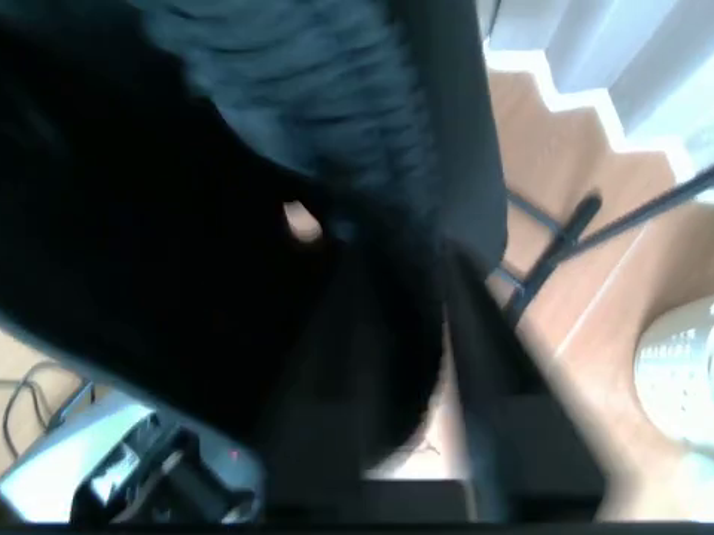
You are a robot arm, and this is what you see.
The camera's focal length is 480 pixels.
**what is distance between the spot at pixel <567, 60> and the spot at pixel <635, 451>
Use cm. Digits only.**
86.9

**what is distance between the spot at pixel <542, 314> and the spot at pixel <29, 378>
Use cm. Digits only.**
120.8

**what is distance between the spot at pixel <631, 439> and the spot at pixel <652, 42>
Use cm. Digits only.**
82.4

